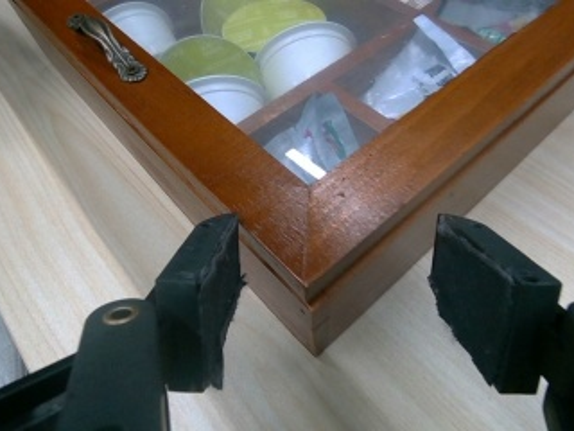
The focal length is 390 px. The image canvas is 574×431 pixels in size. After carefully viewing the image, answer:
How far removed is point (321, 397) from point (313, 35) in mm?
147

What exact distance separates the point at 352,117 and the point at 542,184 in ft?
0.352

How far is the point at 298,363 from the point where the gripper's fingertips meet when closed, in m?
0.058

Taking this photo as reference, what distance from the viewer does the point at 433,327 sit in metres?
0.146

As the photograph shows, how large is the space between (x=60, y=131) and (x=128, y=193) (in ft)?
0.222

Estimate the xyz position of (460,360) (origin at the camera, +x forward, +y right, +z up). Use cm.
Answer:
(13.9, 6.3, -5.2)

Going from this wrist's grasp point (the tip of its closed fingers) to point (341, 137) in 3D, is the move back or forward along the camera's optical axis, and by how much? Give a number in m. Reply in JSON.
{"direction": "forward", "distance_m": 0.019}

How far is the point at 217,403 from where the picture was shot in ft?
0.452

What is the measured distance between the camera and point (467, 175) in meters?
0.111

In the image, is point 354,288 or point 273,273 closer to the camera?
point 273,273

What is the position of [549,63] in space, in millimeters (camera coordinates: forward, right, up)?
(131, 92, 53)

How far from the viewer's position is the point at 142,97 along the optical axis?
0.447 feet

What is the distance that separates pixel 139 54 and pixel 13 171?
0.112 m

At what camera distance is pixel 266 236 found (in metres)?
0.095

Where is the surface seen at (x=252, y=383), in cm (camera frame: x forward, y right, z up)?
(14.0, -1.2, -6.0)

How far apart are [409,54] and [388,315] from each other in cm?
10.6

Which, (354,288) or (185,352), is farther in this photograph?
(354,288)

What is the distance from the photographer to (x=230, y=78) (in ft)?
0.512

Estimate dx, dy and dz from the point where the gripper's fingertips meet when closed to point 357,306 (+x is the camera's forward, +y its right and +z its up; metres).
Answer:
(0.023, 0.011, -0.025)

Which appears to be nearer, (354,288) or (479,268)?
(479,268)

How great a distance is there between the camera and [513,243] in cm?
16.2

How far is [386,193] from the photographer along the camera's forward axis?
10.7cm

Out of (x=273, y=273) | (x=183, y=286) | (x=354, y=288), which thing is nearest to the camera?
(x=183, y=286)

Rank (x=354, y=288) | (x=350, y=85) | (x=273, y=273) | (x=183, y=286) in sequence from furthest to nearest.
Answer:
(x=350, y=85) > (x=354, y=288) > (x=273, y=273) > (x=183, y=286)

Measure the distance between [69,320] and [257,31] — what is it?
0.153 meters

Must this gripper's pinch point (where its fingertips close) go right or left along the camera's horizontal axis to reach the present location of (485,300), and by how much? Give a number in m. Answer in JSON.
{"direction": "right", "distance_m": 0.025}

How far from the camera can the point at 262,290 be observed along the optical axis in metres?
0.141
